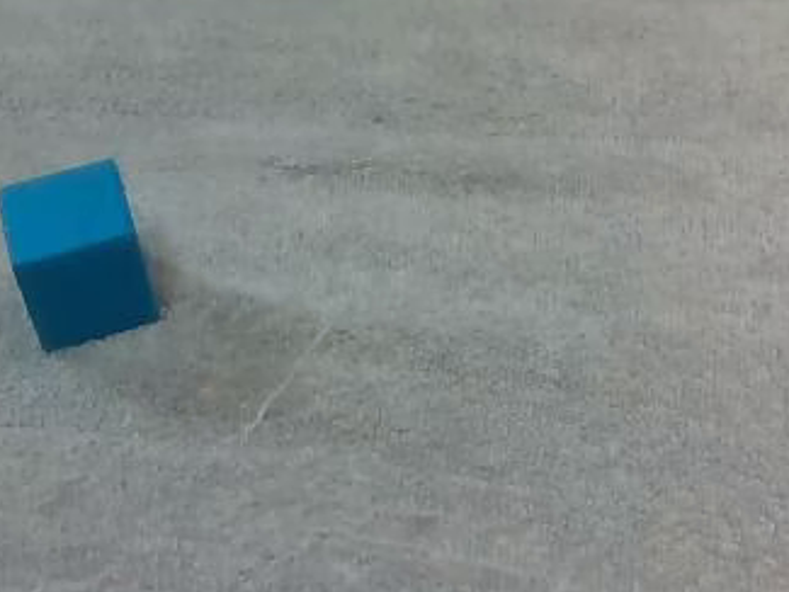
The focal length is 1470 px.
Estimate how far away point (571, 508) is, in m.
0.412
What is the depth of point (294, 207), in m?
0.524
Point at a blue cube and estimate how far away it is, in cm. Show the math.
Location: (78, 255)
Edges: (52, 173), (100, 338)
Span in the image = √((100 − 52)² + (338 − 173)²) = 172 px
Physical span ≈ 5.6 cm
Distance from the camera = focal length × physical span / span in the image = 1470 × 5.6 / 172 = 47.9 cm
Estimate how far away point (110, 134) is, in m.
0.569
